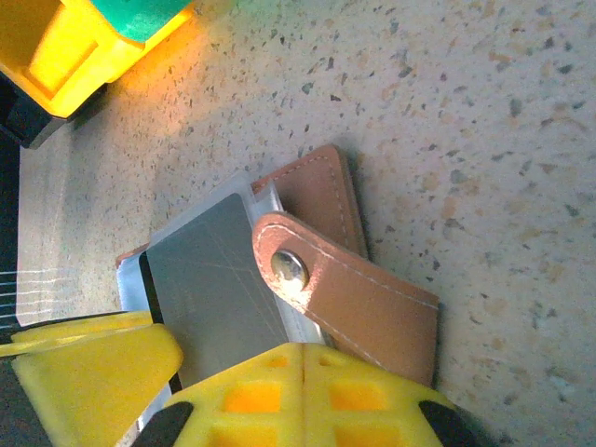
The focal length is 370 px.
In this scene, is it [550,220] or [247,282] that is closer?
[550,220]

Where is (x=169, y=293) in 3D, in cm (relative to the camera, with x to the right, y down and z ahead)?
(-4.6, 2.4, 12.9)

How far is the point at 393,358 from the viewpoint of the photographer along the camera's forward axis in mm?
73

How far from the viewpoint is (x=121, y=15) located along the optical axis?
0.114 metres

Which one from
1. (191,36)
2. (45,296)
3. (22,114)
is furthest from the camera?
(45,296)

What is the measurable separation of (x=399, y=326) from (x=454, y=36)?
0.060 metres

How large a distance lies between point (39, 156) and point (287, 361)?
481 millimetres

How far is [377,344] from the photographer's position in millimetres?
74

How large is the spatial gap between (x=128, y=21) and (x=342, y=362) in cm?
12.1

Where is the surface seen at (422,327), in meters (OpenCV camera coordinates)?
(0.024, 0.020, 0.071)

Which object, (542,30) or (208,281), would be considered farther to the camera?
(208,281)

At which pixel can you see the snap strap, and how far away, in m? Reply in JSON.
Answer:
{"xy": [345, 289], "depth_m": 0.074}

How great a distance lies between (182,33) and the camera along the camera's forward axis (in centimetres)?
16.3

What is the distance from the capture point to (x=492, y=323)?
6.9 centimetres

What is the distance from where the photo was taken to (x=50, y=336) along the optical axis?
129 millimetres

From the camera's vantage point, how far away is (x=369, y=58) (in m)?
0.090

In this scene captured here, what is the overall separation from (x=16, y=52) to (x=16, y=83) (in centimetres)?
1.6

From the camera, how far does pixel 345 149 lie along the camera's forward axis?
3.74 inches
